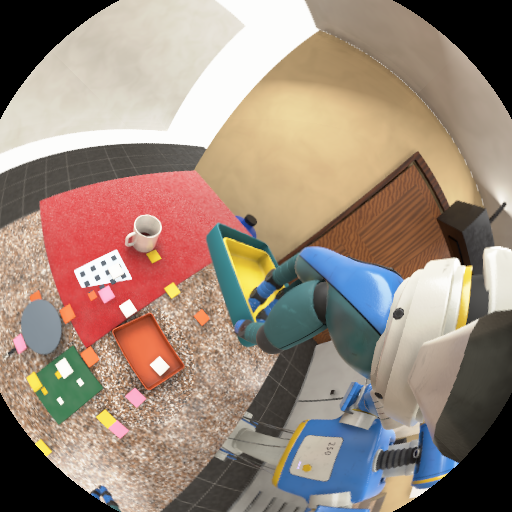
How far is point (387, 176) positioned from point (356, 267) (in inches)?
65.17

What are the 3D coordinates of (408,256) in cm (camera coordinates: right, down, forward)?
(142.7, 0.5, 120.0)

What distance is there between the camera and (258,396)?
1210 millimetres

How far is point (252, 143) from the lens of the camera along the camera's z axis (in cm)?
158.5

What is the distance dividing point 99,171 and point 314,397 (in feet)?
10.937

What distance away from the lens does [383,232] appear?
1264 millimetres

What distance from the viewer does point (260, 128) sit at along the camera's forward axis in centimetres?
147.6

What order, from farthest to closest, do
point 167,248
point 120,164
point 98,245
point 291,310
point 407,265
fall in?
point 120,164 > point 407,265 > point 167,248 > point 98,245 > point 291,310

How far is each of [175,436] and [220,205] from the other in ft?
3.556

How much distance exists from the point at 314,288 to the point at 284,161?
5.719 ft

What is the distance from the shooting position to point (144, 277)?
1.626 feet

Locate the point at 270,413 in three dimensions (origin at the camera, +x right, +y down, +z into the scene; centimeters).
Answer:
(13.4, 145.4, 114.9)

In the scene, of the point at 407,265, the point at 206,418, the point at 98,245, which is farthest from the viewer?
the point at 407,265

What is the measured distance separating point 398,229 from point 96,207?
6.625 feet

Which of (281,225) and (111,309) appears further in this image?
(281,225)

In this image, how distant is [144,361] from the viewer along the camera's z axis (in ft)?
1.184

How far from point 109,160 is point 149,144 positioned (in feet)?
2.976

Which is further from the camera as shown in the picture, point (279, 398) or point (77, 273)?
point (279, 398)

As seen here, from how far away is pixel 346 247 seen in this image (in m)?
1.490

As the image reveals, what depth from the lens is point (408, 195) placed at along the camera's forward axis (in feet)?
3.371

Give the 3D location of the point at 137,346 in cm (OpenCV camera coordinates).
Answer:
(-33.8, 25.8, 37.2)

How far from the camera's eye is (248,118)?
4.837ft

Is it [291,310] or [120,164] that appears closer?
[291,310]
